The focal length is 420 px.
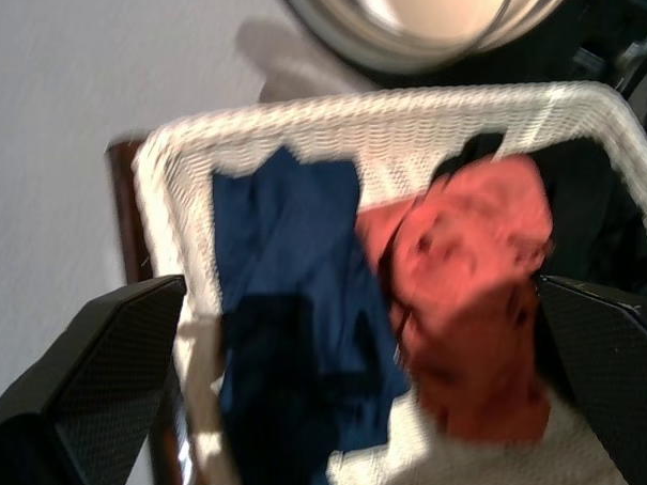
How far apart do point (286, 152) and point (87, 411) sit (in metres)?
0.257

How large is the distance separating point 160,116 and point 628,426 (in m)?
0.732

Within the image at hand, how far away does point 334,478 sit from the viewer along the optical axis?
11.28 inches

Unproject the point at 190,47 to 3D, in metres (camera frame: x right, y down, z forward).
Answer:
(-0.233, -0.344, 0.733)

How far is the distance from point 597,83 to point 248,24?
2.008ft

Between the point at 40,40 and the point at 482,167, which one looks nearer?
the point at 482,167

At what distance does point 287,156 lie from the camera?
0.307 meters

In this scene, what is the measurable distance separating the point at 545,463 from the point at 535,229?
0.178m

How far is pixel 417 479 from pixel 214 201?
0.247 metres

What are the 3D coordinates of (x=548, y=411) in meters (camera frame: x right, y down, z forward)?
(0.169, 0.128, 0.315)

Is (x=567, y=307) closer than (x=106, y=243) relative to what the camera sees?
Yes

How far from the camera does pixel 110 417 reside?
77mm

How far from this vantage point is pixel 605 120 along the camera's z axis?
15.63 inches

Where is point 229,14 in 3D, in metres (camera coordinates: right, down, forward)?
(-0.174, -0.423, 0.774)

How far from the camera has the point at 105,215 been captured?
0.626 meters

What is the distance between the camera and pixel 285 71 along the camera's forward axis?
0.764 m

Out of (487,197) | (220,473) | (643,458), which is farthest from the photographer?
(487,197)

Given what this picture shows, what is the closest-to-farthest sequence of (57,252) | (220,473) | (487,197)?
(220,473) < (487,197) < (57,252)

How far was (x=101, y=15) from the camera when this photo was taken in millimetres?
723

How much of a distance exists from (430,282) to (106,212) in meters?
0.528

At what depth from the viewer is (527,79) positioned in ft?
1.357

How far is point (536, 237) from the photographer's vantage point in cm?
32.0

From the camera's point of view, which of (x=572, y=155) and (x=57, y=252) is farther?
(x=57, y=252)
